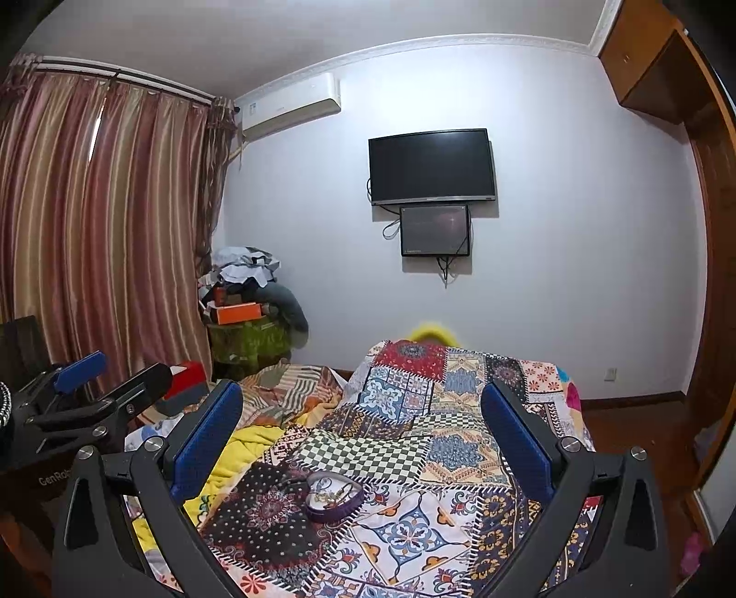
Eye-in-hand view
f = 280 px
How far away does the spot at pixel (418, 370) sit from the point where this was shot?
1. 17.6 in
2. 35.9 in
2
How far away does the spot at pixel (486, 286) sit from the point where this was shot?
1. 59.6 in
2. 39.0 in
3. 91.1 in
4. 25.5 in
1
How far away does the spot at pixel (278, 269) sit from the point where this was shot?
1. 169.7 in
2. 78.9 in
2
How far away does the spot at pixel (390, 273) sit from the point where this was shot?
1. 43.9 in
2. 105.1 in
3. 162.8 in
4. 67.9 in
4
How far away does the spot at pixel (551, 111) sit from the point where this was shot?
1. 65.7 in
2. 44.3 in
2
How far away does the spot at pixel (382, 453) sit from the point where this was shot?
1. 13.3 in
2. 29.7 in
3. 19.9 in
3
